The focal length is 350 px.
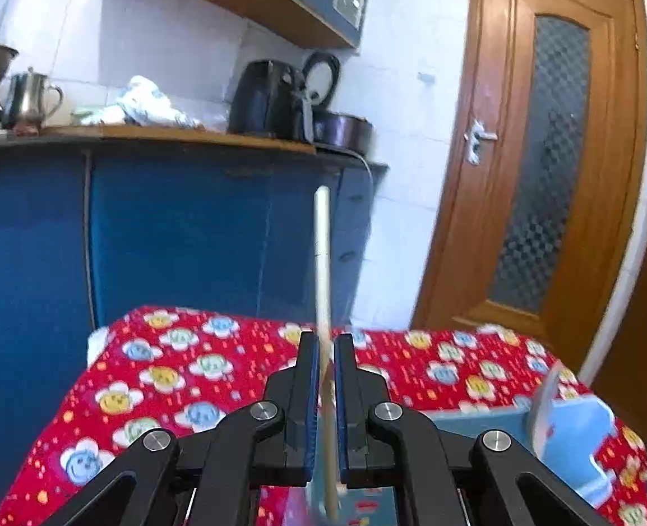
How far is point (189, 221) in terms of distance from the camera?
24.45 inches

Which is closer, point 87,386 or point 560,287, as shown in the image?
point 87,386

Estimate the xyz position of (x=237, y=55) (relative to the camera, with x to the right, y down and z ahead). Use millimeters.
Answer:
(-344, -816, 1160)

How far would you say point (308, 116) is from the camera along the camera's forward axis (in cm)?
105.0

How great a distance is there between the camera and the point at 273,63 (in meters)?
0.985

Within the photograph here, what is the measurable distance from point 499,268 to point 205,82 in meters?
1.369

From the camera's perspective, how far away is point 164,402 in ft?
0.815

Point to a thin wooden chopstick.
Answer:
(323, 295)

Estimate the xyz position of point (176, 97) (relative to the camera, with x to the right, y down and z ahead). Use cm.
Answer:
(-50.3, -55.9, 100.7)

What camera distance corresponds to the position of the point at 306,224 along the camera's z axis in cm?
103.5

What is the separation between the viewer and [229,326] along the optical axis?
38.8cm

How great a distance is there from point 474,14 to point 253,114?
3.440 feet

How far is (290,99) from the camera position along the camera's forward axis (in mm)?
1044

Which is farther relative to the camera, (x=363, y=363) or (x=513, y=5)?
(x=513, y=5)

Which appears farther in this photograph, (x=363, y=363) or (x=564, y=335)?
(x=564, y=335)

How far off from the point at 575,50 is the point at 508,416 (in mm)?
1566

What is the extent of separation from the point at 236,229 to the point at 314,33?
40.40 inches

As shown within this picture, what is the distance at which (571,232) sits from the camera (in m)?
1.144
